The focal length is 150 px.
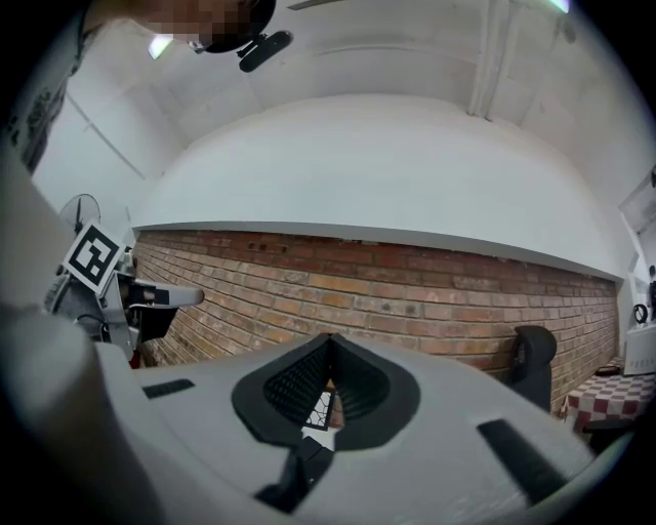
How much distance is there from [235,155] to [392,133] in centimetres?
109.6

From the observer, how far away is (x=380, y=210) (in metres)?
0.490

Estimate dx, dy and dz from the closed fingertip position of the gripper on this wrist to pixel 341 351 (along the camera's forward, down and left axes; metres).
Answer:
(-0.016, 0.007, -0.015)

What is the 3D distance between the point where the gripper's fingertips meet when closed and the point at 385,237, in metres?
0.466

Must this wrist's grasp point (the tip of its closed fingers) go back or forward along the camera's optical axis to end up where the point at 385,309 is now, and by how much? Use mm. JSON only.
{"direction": "forward", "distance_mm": 389}

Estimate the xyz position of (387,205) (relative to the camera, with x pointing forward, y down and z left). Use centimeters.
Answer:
(49.3, -18.0, -19.7)

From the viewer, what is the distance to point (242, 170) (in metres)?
0.792

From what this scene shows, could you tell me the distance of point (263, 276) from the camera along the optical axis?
0.632 m

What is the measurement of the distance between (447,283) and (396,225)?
0.971 ft

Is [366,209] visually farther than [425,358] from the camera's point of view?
Yes

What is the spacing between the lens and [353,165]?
610mm

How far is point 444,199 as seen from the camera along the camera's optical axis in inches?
18.22

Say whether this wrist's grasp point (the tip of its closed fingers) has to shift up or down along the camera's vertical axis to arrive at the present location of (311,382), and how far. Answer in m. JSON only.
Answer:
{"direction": "down", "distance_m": 0.023}

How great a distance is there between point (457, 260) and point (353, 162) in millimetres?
598

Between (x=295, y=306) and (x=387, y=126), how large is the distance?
1080mm

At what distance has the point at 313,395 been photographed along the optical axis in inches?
3.13

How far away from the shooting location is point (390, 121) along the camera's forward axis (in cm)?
74.6

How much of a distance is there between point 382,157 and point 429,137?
368 millimetres

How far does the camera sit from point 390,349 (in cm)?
8.4

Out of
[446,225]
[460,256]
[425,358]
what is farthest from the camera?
[460,256]

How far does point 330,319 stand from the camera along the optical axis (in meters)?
0.516

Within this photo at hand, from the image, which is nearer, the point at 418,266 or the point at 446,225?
the point at 446,225

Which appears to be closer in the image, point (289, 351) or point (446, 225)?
point (289, 351)

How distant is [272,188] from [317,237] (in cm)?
31.2

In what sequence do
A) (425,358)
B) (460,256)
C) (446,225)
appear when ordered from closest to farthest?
1. (425,358)
2. (446,225)
3. (460,256)

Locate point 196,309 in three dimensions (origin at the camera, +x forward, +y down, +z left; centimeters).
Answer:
(62.7, 26.2, 68.7)

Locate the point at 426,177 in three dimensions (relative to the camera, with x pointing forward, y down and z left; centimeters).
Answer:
(51.4, -31.9, -38.5)
